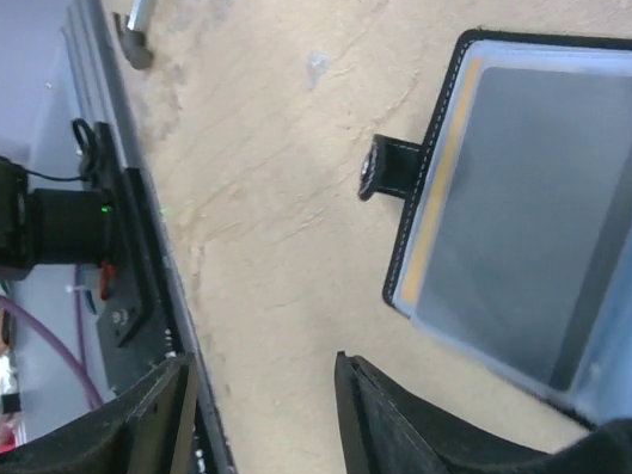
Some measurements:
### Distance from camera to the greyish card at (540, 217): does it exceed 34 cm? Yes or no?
No.

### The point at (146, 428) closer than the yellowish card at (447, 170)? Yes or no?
Yes.

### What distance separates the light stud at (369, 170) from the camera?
Depth: 19.2 cm.

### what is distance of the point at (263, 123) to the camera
Looks like 28.0 cm.

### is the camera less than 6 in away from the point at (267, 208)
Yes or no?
No.

